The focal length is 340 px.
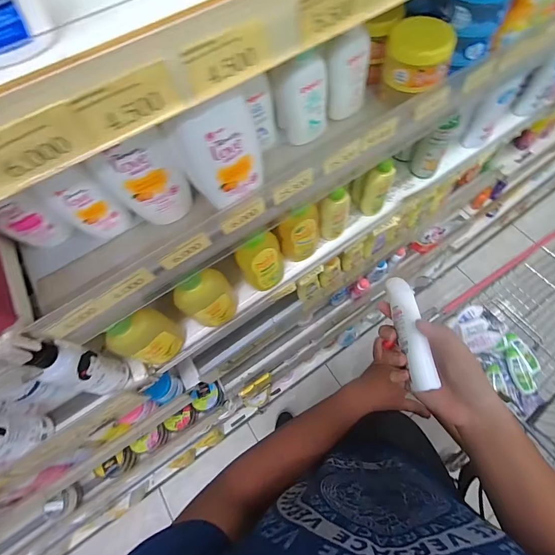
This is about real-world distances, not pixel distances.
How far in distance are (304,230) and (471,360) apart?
0.848 ft

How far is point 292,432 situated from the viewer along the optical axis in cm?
52.1

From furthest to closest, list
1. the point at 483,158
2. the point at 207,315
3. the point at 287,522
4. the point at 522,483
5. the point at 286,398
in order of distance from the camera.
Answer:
the point at 286,398
the point at 483,158
the point at 207,315
the point at 522,483
the point at 287,522

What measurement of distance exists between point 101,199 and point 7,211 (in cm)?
8.2

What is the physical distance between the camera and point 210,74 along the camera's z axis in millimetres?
182

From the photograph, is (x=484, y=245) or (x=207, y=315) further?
(x=484, y=245)

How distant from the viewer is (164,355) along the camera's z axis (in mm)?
499

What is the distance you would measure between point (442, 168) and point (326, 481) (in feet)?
1.749

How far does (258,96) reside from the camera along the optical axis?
1.085 ft

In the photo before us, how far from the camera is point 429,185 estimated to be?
59.8 centimetres

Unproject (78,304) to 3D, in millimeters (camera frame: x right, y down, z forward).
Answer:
(-183, 22, 330)

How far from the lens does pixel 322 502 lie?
13.22 inches

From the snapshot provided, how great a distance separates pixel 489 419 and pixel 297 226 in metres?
0.309

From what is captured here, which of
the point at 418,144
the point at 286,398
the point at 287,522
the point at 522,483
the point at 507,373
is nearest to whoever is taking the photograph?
the point at 287,522

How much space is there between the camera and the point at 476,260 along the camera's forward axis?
158.0 centimetres

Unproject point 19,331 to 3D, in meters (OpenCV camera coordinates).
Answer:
(-0.221, 0.044, 0.313)

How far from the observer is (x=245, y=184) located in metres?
0.329

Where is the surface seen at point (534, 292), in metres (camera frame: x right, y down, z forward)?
(0.847, 0.046, 1.060)

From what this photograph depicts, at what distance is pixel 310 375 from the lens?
1.526 metres

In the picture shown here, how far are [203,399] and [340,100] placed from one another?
79.1cm

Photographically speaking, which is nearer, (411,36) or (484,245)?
(411,36)

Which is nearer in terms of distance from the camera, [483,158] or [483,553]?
[483,553]

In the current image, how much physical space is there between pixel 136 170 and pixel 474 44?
397 millimetres
